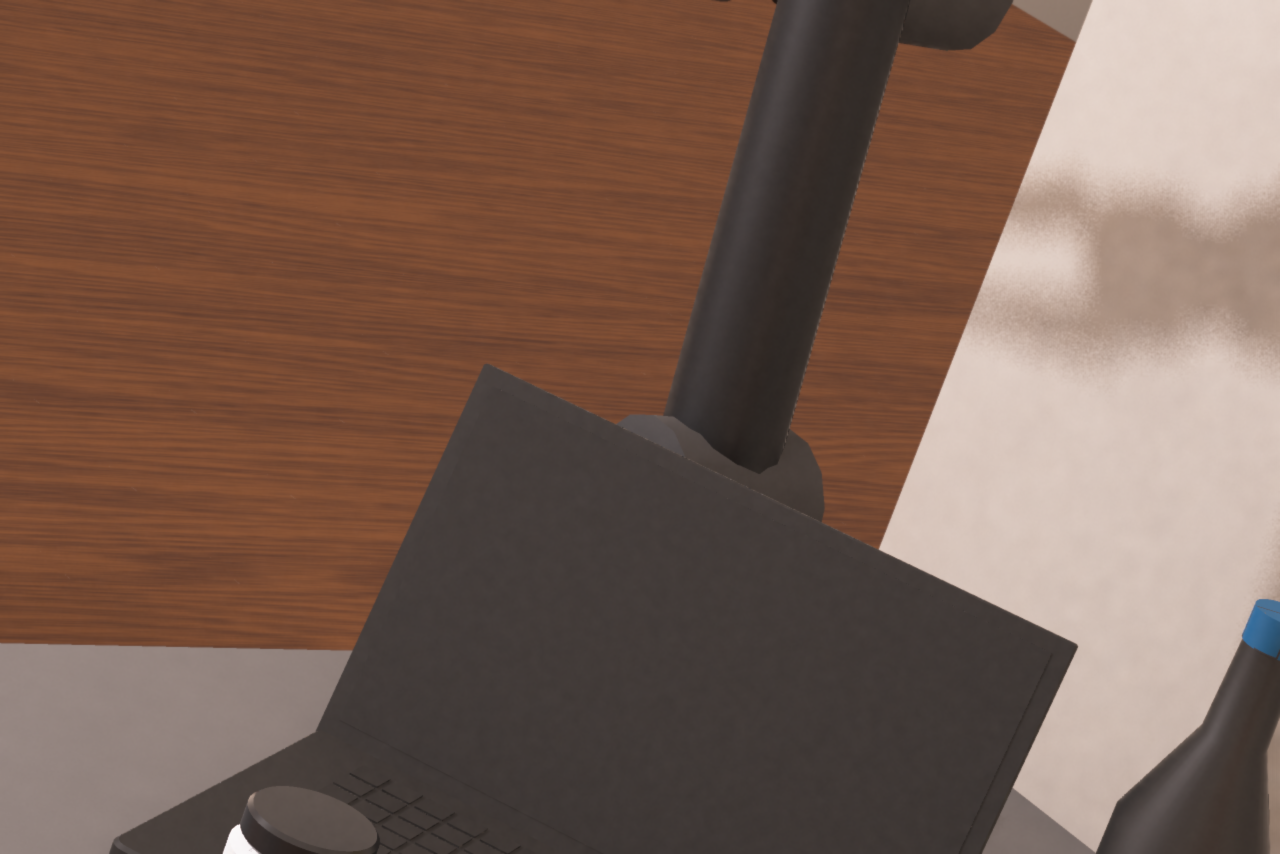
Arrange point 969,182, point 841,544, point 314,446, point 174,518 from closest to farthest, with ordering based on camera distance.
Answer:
1. point 841,544
2. point 174,518
3. point 314,446
4. point 969,182

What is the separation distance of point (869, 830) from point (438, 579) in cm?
25.6

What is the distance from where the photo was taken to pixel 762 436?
2.278 m

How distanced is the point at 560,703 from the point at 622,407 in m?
2.892

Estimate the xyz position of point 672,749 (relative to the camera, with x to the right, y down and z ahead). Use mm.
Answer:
(16, 160, 2225)

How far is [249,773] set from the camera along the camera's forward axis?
86.49 inches

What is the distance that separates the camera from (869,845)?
86.40 inches

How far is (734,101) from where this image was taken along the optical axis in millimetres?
6680

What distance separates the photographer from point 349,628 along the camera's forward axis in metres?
4.223

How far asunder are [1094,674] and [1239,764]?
50.3 cm

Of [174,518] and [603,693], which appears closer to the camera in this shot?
[603,693]

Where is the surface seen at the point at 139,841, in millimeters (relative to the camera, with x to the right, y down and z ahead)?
(-233, 193, 2084)

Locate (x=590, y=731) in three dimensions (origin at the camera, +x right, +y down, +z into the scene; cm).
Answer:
(-2.5, 15.2, 223.8)

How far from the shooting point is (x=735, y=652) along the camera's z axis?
2.221m

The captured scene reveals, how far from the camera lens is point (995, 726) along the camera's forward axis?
2.183m

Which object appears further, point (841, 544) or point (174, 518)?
point (174, 518)

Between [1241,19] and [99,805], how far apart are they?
79.0 centimetres

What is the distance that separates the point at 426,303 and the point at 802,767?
3069 mm

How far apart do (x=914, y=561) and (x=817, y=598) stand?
0.432 m

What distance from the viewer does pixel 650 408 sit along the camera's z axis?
5.162 metres

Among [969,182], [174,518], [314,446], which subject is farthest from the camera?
[969,182]

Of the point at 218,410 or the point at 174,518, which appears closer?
the point at 174,518

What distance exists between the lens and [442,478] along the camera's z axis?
2270 millimetres
